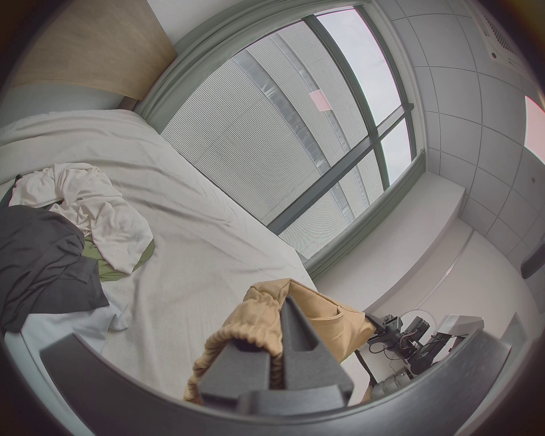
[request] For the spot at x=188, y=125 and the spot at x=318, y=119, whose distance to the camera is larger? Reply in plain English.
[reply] That's the spot at x=318, y=119.
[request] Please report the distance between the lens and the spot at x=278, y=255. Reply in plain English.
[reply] The camera is 106.1 cm from the spot at x=278, y=255.
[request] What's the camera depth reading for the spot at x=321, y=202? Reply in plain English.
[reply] Looks like 152.1 cm.
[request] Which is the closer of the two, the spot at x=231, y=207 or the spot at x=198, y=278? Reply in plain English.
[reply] Should be the spot at x=198, y=278.
